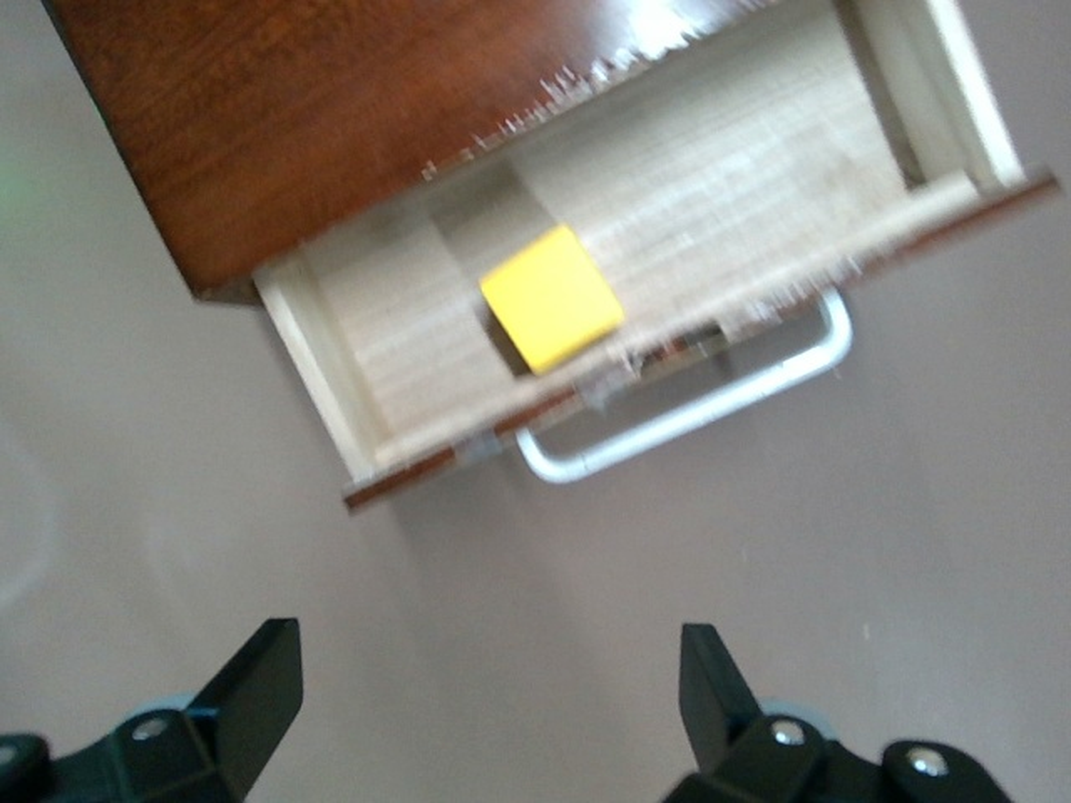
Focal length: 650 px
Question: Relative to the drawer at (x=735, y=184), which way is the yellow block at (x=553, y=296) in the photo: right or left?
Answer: Left.

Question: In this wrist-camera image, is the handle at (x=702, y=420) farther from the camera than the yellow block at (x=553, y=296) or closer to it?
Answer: Farther.

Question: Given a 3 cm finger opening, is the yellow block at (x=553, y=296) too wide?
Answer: Yes.

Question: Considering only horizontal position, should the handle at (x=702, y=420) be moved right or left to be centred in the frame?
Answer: Left.

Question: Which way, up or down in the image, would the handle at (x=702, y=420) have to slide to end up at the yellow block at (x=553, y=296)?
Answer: Up.

